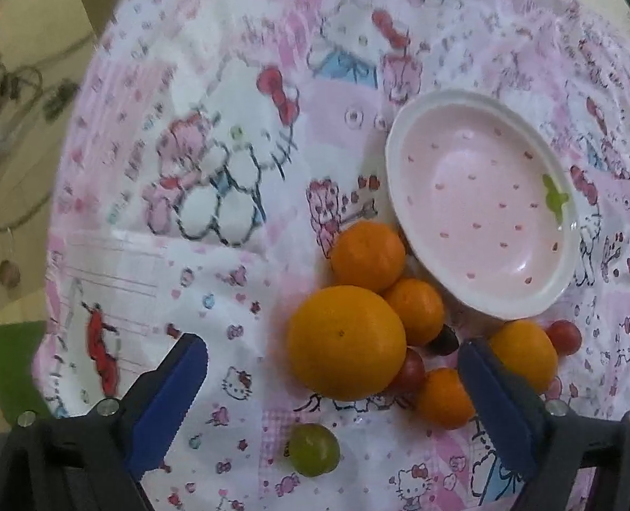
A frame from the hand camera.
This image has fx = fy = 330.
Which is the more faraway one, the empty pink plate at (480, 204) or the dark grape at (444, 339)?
the empty pink plate

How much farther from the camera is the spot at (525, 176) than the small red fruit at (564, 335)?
~2.1 inches

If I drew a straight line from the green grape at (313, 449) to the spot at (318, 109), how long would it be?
~8.8 inches

